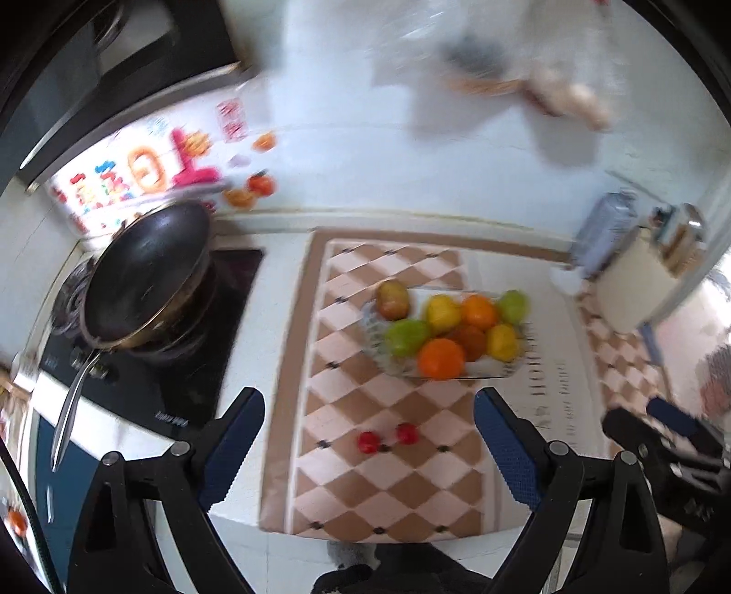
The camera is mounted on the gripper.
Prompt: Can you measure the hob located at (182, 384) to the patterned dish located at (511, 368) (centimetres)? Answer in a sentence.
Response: Measured in 3D, the distance from the hob located at (182, 384) to the patterned dish located at (511, 368) is 53.1 centimetres.

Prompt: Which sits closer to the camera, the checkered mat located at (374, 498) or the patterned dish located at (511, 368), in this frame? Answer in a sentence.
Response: Of the checkered mat located at (374, 498) and the patterned dish located at (511, 368), the lower depth value goes to the checkered mat.

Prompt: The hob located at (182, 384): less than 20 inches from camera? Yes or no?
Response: yes

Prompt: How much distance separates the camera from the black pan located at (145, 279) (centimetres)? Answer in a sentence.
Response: The camera is separated from the black pan located at (145, 279) by 42.2 centimetres.

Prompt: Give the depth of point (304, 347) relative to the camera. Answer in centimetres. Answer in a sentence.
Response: Relative to the camera, point (304, 347) sits at a depth of 43.2 centimetres.

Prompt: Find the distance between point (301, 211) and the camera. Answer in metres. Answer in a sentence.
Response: The distance between the lens and point (301, 211) is 0.547 metres.

